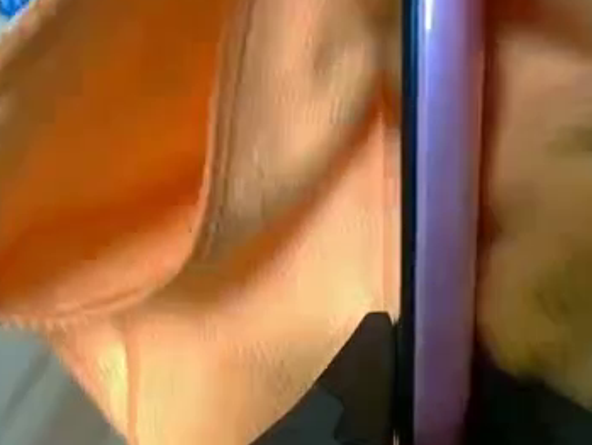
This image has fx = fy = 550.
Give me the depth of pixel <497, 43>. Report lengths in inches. 3in
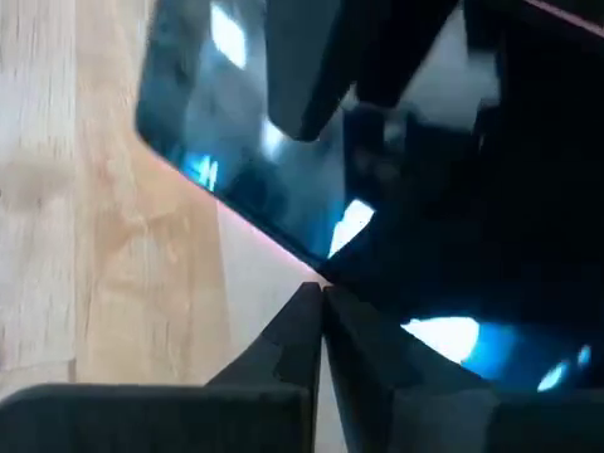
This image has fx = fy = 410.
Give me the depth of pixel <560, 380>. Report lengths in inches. 4in
